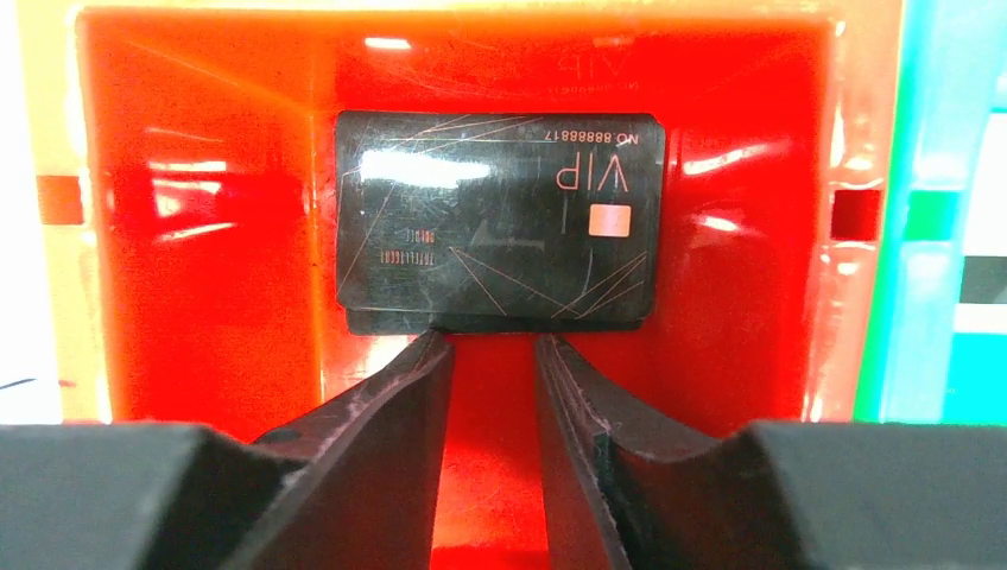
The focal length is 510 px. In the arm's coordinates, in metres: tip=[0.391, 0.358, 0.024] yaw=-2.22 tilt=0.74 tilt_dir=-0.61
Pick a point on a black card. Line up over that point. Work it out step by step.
Black card: pixel (501, 204)
Where the gripper would land: (491, 345)
Gap right in the picture ≈ 0.003 m
Gap up in the picture ≈ 0.040 m
Picture right, in the arm's axes = (cos(yaw), sin(yaw)) = (cos(-2.22), sin(-2.22)) = (-0.605, -0.797)
Picture up, in the arm's axes = (-sin(yaw), cos(yaw)) = (0.797, -0.605)
Move = gap right * picture right + gap up * picture up = 0.003 * (-0.605, -0.797) + 0.040 * (0.797, -0.605) = (0.030, -0.027) m
Target = tip + move = (0.391, 0.358) + (0.030, -0.027) = (0.421, 0.331) m
Distance to move = sqrt(0.030^2 + (-0.027)^2) = 0.040 m
Lined up before the move (within 0.02 m)? 0.040 >= 0.02, so no
